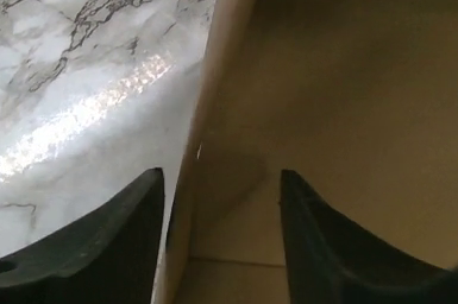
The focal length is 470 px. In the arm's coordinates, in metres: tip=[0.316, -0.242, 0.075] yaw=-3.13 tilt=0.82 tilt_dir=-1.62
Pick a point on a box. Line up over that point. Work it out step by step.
Box: at (443, 101)
Going straight down, the gripper lands at: (218, 161)
Offset right in the picture: about 0.088 m
Offset up in the picture: about 0.025 m
Picture right, in the arm's axes = (cos(yaw), sin(yaw)) = (cos(-3.13), sin(-3.13)) = (-1.000, -0.012)
Picture up, in the arm's axes = (-sin(yaw), cos(yaw)) = (0.012, -1.000)
Move = offset right * picture right + offset up * picture up = 0.088 * (-1.000, -0.012) + 0.025 * (0.012, -1.000) = (-0.088, -0.026) m
New position = tip + move = (0.316, -0.242) + (-0.088, -0.026) = (0.228, -0.268) m
Distance to move = sqrt((-0.088)^2 + (-0.026)^2) = 0.092 m
Lined up before moving (within 0.02 m)? 0.092 >= 0.02, so no
